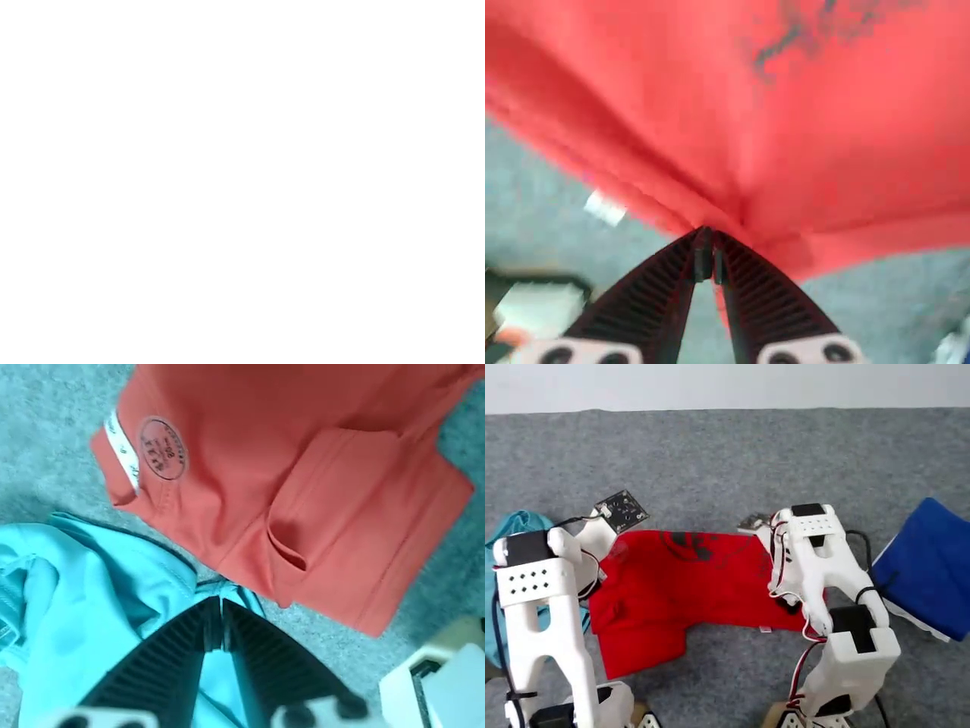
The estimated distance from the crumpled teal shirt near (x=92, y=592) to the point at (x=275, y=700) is 18 cm.
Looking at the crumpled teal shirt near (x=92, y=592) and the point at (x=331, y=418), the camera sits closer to the point at (x=331, y=418).
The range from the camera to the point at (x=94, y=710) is 7 cm.
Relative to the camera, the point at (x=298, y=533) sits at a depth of 21 cm.
